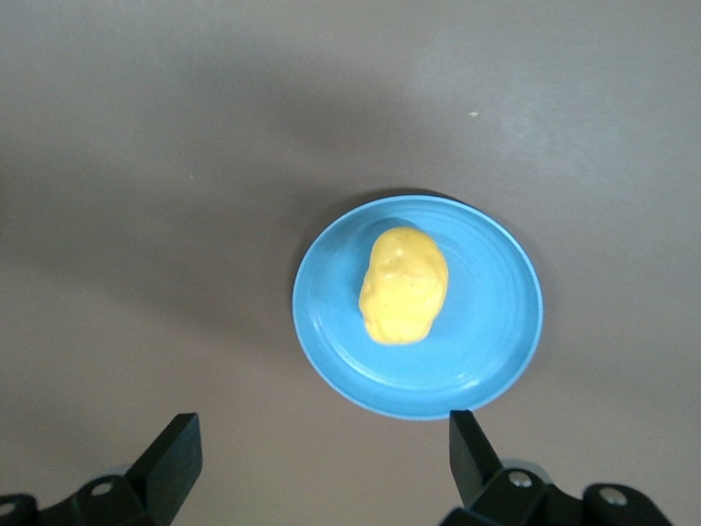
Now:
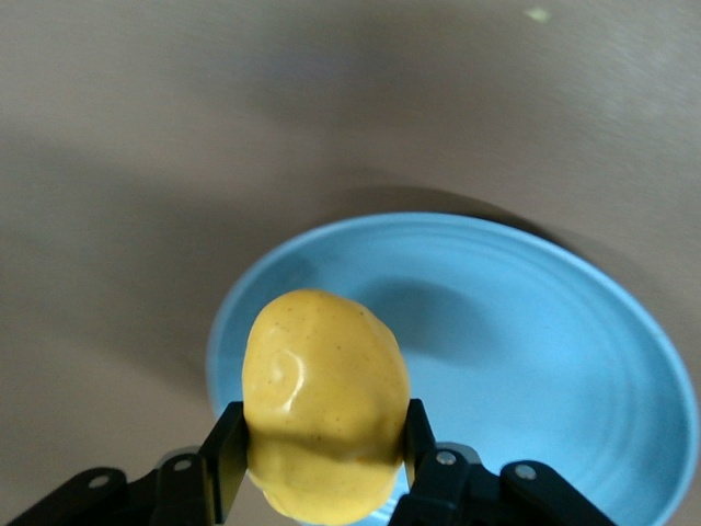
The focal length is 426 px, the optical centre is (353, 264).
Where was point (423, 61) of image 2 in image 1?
[422, 128]
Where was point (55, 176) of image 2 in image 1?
[201, 173]
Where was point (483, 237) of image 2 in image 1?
[447, 211]
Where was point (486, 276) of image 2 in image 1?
[448, 232]
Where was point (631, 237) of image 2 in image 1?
[513, 213]
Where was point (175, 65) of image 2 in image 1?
[295, 118]
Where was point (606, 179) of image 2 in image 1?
[502, 186]
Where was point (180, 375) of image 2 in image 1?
[258, 302]
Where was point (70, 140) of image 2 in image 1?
[218, 153]
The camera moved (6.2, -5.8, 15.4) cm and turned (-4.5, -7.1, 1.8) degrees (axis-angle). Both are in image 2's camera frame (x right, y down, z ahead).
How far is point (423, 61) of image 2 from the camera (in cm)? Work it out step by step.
In image 1: (422, 128)
Lens distortion: small
Without the rotation = (422, 128) rotated by (4.5, 7.1, -1.8) degrees = (475, 82)
Disparity in x = 475 - 423 = 52 px
Pixels from centre = 475 - 353 = 122 px
Depth = (focal length * move right - pixels from centre * move ahead) / disparity = (426 * 6.2 - 122 * 15.4) / 52 = (2641.2 - 1878.8) / 52 = 762.4 / 52 = 14.7 cm
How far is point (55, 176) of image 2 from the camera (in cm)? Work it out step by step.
In image 1: (201, 173)
Lens distortion: small
Without the rotation = (201, 173) rotated by (4.5, 7.1, -1.8) degrees = (253, 145)
Disparity in x = 253 - 55 = 198 px
Pixels from centre = 253 - 353 = -100 px
Depth = (focal length * move right - pixels from centre * move ahead) / disparity = (426 * 6.2 - (-100) * 15.4) / 198 = (2641.2 - (-1540)) / 198 = 4181.2 / 198 = 21.1 cm
